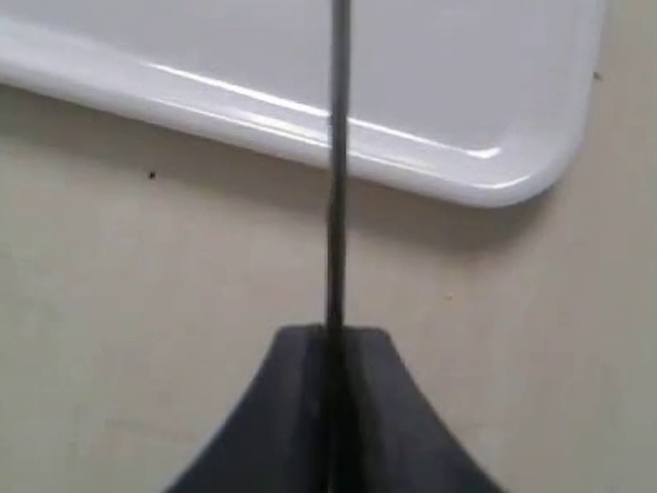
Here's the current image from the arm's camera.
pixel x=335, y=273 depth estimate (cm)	23.1
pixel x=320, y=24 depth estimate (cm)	23.8
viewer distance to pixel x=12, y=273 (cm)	21.8
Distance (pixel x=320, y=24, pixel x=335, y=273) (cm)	7.3
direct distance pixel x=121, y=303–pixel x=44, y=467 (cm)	4.4
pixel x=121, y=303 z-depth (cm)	22.2
